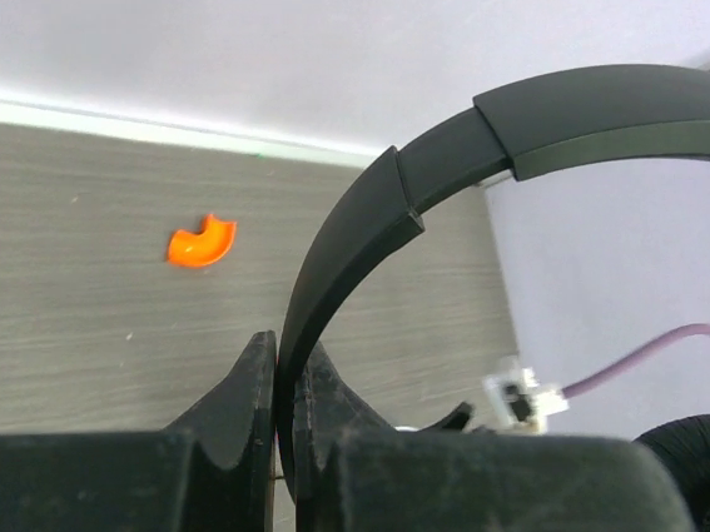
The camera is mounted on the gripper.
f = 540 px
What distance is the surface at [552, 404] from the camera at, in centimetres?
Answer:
38.4 cm
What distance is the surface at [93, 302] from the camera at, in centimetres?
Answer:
49.4 cm
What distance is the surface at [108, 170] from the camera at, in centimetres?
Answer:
53.7 cm
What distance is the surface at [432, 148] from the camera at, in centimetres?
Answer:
9.6 cm
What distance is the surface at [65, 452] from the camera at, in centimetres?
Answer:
3.1 cm
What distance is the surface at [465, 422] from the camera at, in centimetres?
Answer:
43.6 cm
